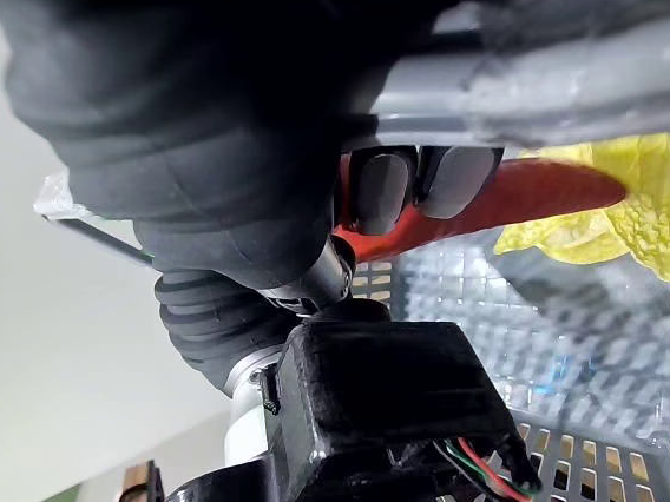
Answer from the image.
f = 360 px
i need the depth for the point at (x=356, y=176)
Answer in cm. Tell me briefly. -> Close to 9.4 cm.
Need depth of the point at (x=150, y=229) from the camera. Answer in cm. Tell me briefly. -> Around 7.3 cm.
ok so the point at (x=157, y=203) and the point at (x=470, y=294), which one is further away from the camera in this shot
Tell me briefly. -> The point at (x=470, y=294) is farther.
